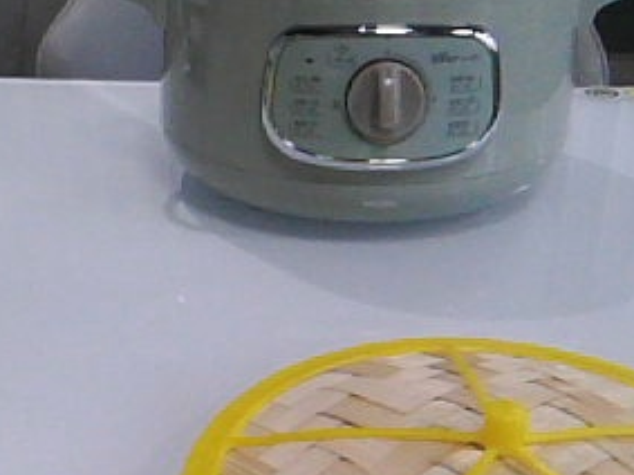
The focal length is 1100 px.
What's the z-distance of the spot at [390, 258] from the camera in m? around 0.603 m
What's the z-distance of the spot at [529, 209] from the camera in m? around 0.670 m
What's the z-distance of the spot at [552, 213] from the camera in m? around 0.664 m
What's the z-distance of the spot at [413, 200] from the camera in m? around 0.599 m
